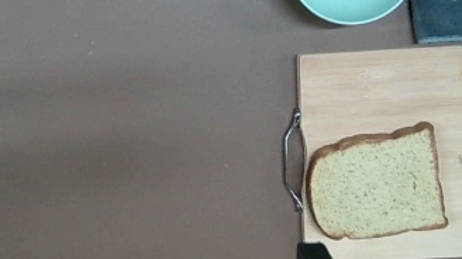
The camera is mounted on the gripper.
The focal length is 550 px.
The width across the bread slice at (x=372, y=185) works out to 5.6 in.
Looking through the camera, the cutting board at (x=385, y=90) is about 23.1 in away.
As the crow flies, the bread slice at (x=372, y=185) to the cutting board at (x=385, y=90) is 4.0 in.
